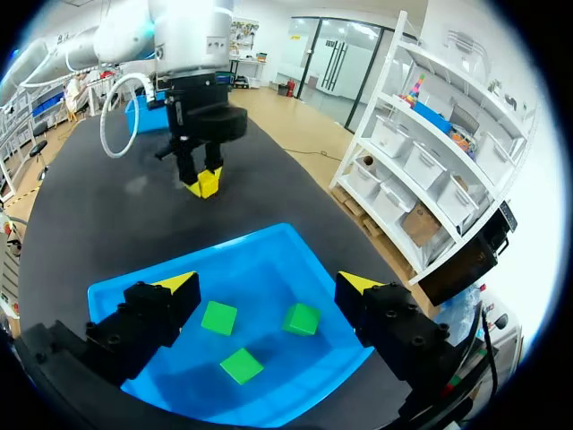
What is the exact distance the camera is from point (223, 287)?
206 millimetres

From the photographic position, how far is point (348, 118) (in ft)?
8.593

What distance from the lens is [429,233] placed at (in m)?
0.910

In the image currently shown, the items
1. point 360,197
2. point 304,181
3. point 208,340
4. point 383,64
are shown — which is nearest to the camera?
point 208,340

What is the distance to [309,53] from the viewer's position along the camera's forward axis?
2400 mm

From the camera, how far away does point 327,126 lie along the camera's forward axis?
2.421 meters

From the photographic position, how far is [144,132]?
1.309 feet

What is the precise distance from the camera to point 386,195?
1.019 m

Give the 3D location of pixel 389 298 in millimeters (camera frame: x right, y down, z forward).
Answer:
(52, 41, 70)

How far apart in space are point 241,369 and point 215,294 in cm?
9.5

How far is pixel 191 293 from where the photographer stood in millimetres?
90

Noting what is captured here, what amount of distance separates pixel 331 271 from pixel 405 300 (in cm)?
19.7

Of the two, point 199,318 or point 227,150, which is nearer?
point 199,318

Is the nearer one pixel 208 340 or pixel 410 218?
pixel 208 340

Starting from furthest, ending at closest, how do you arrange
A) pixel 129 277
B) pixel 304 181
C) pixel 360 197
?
pixel 360 197 → pixel 304 181 → pixel 129 277

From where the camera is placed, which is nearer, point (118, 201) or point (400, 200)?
point (118, 201)

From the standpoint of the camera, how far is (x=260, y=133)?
48.9cm

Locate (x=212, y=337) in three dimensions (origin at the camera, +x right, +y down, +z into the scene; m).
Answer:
(-0.071, 0.139, 0.165)

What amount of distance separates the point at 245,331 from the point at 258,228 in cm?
14.9

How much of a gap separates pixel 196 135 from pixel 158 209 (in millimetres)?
146

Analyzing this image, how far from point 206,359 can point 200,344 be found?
1.9 centimetres

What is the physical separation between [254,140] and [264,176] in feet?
0.486

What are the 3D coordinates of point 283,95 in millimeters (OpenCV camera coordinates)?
(109, -2099, 2992)
